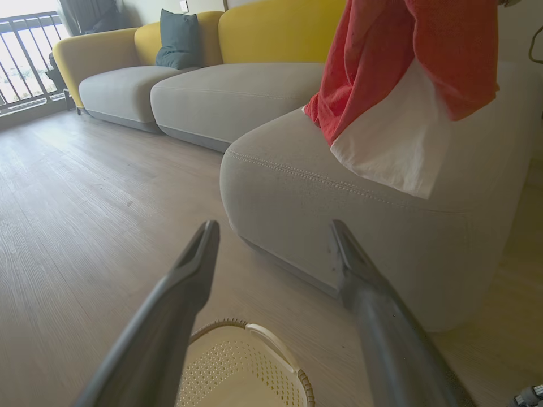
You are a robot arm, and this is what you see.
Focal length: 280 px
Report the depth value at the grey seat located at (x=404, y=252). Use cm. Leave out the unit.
40.2
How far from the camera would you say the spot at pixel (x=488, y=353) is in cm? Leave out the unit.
52.4
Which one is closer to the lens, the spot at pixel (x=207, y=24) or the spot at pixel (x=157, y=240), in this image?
spot at pixel (x=157, y=240)
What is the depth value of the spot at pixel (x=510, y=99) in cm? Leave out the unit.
61.0
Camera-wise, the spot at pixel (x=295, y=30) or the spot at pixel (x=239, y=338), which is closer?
spot at pixel (x=239, y=338)
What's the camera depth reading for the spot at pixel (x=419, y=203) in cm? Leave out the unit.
38.5
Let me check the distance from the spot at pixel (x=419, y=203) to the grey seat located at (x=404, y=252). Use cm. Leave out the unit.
7.6
